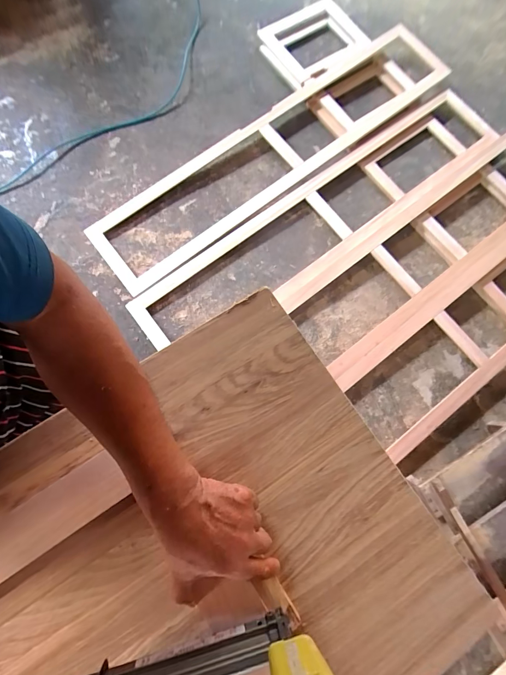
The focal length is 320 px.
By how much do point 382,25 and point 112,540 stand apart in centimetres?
284.2

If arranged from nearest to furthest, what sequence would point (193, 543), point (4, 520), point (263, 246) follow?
point (193, 543) < point (4, 520) < point (263, 246)

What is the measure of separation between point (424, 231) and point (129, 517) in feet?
5.229

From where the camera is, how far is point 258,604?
0.361 m

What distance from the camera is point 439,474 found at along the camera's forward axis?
1141mm

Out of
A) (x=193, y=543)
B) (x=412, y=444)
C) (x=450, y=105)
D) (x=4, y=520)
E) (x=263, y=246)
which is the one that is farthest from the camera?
(x=450, y=105)

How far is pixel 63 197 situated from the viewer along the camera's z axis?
1.355 meters

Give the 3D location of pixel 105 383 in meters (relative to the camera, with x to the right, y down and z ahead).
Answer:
(-0.137, 0.043, 0.294)

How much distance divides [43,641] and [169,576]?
146mm

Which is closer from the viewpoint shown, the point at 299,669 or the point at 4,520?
the point at 299,669

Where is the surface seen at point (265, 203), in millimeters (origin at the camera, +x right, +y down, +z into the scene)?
(55, -609, 1443)

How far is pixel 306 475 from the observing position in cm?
40.8

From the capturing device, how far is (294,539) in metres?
0.388

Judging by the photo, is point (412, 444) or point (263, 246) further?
point (263, 246)

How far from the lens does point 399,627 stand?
1.214ft

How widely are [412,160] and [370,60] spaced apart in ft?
2.342

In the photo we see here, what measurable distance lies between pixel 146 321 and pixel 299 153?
1092mm

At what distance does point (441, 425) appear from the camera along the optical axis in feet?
4.219

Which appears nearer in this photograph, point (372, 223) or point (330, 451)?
point (330, 451)

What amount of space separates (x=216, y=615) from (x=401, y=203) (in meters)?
1.612

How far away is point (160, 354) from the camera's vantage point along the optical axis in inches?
17.19

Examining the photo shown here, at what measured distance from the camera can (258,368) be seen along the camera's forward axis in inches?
17.27

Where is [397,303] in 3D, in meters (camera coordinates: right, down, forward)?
(0.636, -0.148, 1.401)
